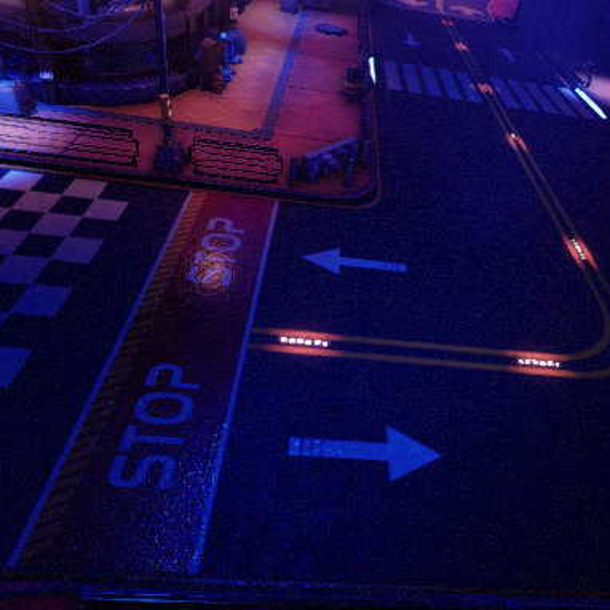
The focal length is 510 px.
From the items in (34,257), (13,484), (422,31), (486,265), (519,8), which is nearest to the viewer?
(13,484)

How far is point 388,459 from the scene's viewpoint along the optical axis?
1009 centimetres

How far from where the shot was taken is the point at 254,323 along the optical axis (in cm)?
1230

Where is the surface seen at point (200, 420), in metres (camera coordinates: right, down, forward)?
(-1.89, 2.09, 10.46)

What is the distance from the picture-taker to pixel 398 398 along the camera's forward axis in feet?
36.3

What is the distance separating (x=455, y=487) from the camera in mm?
9756

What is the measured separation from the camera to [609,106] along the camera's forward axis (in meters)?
25.3

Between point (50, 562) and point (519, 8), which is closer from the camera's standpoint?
point (50, 562)

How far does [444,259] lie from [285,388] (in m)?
6.43

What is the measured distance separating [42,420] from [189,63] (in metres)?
15.9

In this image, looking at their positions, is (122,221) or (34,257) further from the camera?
(122,221)

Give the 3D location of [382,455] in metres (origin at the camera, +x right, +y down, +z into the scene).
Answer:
(1.55, 2.79, 10.13)

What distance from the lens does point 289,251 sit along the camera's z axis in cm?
1427

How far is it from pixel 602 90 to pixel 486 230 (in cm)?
1969

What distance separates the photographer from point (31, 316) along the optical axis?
12003mm

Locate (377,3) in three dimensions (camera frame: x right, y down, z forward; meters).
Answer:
(5.58, -23.25, 36.09)

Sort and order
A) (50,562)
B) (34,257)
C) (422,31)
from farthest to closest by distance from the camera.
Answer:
(422,31) → (34,257) → (50,562)

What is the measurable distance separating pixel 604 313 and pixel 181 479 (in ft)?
37.2

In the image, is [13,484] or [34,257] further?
[34,257]

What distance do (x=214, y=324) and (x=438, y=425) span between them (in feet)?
17.7

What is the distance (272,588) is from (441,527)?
297cm

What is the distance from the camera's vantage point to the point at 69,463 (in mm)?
9765

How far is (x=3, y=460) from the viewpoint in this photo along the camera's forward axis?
9752mm
